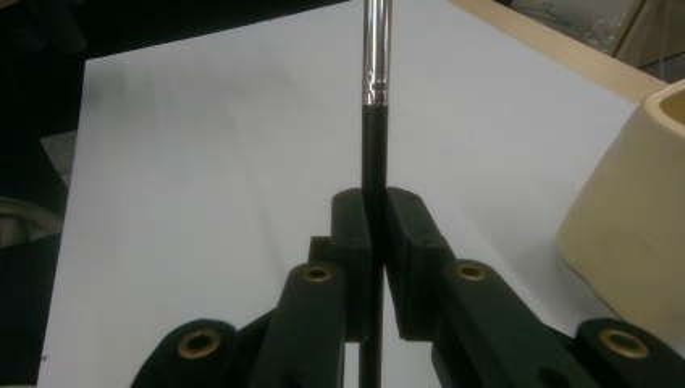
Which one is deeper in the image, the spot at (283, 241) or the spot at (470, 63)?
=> Farther: the spot at (470, 63)
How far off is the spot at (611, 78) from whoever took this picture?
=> 0.379m, roughly.
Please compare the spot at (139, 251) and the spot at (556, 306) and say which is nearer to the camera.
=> The closer one is the spot at (556, 306).
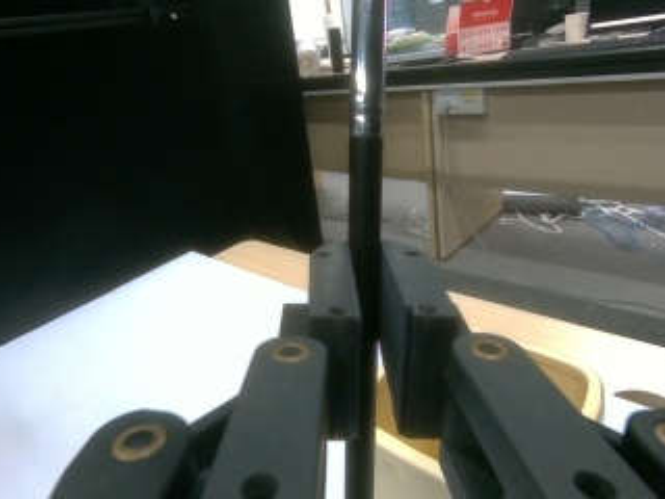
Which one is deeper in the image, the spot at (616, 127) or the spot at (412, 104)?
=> Farther: the spot at (412, 104)
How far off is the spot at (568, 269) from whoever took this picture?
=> 1.601m, roughly.
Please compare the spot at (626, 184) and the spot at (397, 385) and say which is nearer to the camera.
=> The closer one is the spot at (397, 385).
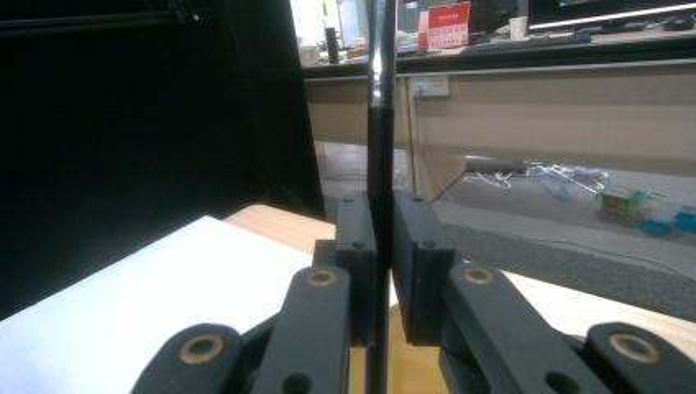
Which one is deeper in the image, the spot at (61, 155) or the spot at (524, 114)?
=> Farther: the spot at (524, 114)
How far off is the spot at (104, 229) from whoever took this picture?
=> 0.983m, roughly.
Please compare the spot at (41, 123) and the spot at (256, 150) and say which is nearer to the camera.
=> The closer one is the spot at (41, 123).
